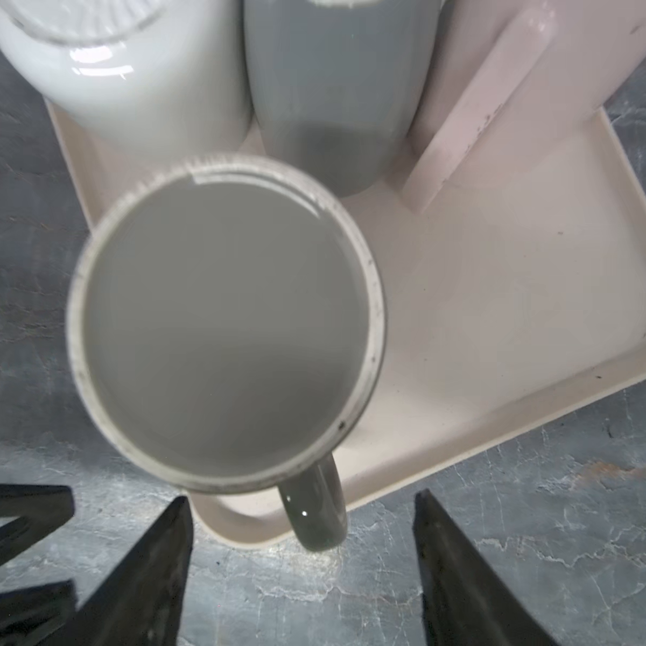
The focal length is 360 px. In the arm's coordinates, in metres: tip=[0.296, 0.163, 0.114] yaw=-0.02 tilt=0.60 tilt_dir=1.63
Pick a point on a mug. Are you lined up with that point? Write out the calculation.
Mug: pixel (338, 57)
Going straight down, the gripper lands at: (310, 441)
Offset right in the image ≈ 0.010 m
Offset up in the image ≈ 0.126 m
Image right, in the arm's axes = (cos(yaw), sin(yaw)) = (cos(-0.02), sin(-0.02)) = (1.000, -0.020)
Image up, in the arm's axes = (-sin(yaw), cos(yaw)) = (0.020, 1.000)
Move = offset right × image right + offset up × image up = 0.010 × (1.000, -0.020) + 0.126 × (0.020, 1.000) = (0.013, 0.126) m
Target = tip + move = (0.296, 0.163) + (0.013, 0.126) = (0.309, 0.289) m
Distance to move = √(0.013² + 0.126²) = 0.127 m
Lined up (within 0.02 m)? 0.127 ≥ 0.02, so no
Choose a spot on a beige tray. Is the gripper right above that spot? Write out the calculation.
Beige tray: pixel (539, 303)
Going straight down, the gripper lands at: (310, 441)
Offset right in the image ≈ 0.121 m
Offset up in the image ≈ 0.068 m
Image right, in the arm's axes = (cos(yaw), sin(yaw)) = (cos(-0.02), sin(-0.02)) = (1.000, -0.020)
Image up, in the arm's axes = (-sin(yaw), cos(yaw)) = (0.020, 1.000)
Move = offset right × image right + offset up × image up = 0.121 × (1.000, -0.020) + 0.068 × (0.020, 1.000) = (0.122, 0.066) m
Target = tip + move = (0.296, 0.163) + (0.122, 0.066) = (0.418, 0.229) m
Distance to move = √(0.122² + 0.066²) = 0.139 m
Lined up (within 0.02 m)? 0.139 ≥ 0.02, so no
